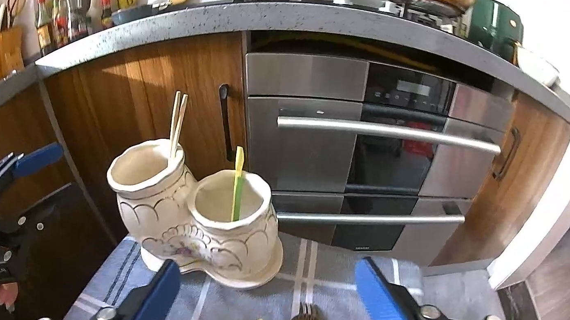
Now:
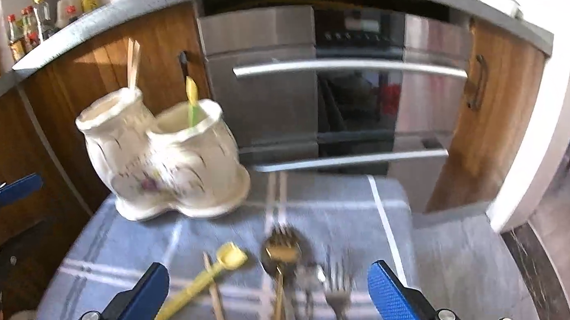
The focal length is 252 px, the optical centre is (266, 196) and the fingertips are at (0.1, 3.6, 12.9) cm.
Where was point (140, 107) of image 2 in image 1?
[182, 171]
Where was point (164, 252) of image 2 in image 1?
[190, 313]
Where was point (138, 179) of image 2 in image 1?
[173, 247]
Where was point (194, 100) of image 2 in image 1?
[240, 169]
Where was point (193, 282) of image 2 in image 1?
out of view
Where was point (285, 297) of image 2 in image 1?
out of view
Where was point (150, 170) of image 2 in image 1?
[188, 242]
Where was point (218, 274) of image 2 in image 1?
out of view
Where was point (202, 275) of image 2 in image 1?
out of view
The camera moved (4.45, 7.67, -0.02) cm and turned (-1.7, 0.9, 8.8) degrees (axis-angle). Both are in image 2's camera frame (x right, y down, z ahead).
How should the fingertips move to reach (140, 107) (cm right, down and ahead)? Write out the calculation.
In image 1: (182, 171)
Lens distortion: too large to triangulate
Depth by eye ≈ 22.7 cm
Right of the camera ≈ -13.1 cm
Down from the camera ≈ -9.3 cm
Offset = (right, down, depth) - fingertips = (-13.1, -9.3, 22.7) - (0.1, 3.6, 12.9) = (-13.2, -12.9, 9.8) cm
Is that point where the fingertips would close? no
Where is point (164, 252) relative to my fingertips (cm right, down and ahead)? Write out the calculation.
In image 1: (190, 313)
Lens distortion: too large to triangulate
Depth by eye ≈ 26.6 cm
Right of the camera ≈ -11.7 cm
Down from the camera ≈ 6.4 cm
Offset = (right, down, depth) - fingertips = (-11.7, 6.4, 26.6) - (0.1, 3.6, 12.9) = (-11.8, 2.8, 13.7) cm
Is that point where the fingertips would close? no
